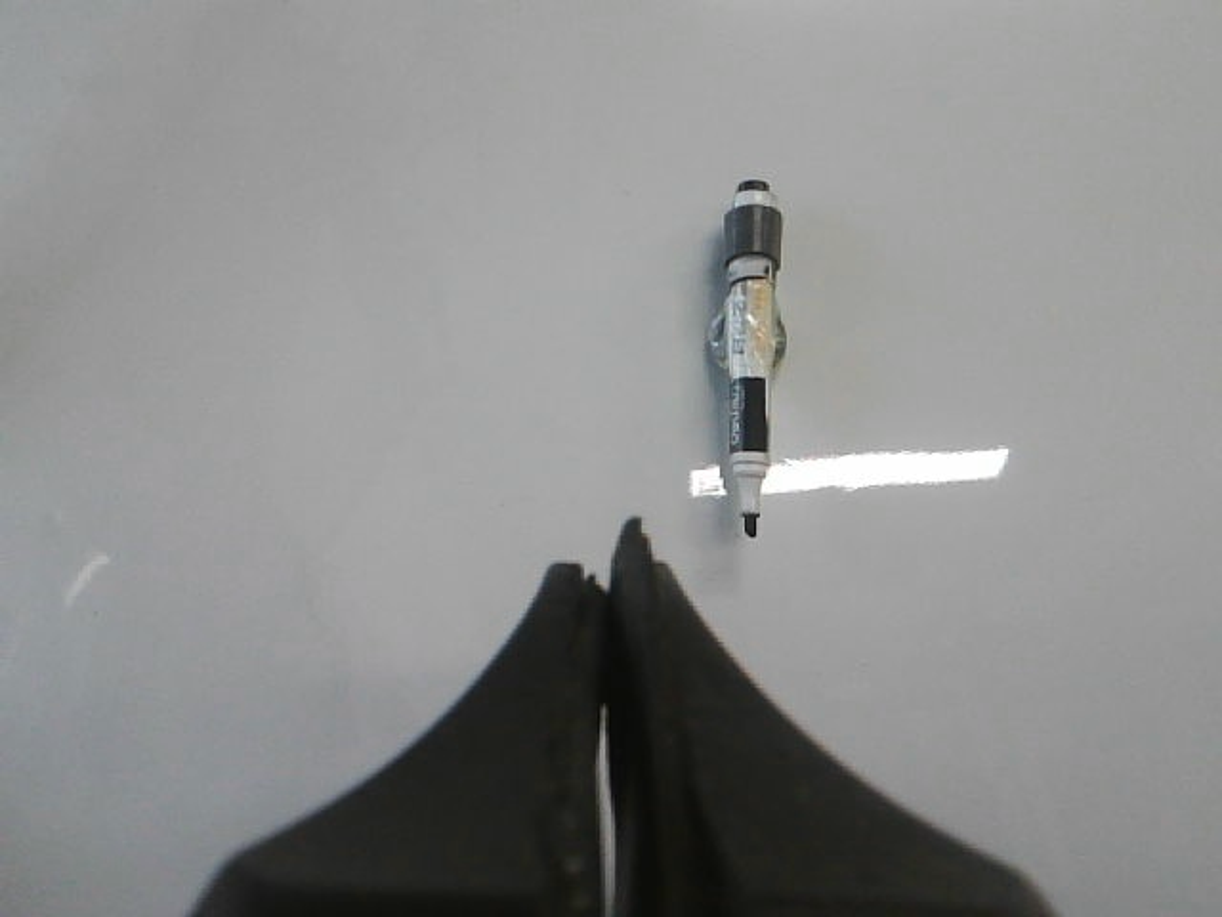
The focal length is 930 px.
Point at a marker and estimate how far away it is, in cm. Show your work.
Position in the image: (749, 333)
Edges: (748, 180), (748, 535)
Apparent size = 535 - 180 = 355 px
Actual size ~ 13.5 cm
Distance = focal length * actual size / apparent size = 930 * 13.5 / 355 = 35.4 cm
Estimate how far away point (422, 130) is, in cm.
38.8
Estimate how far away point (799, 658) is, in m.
0.354
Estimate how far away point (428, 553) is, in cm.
36.3
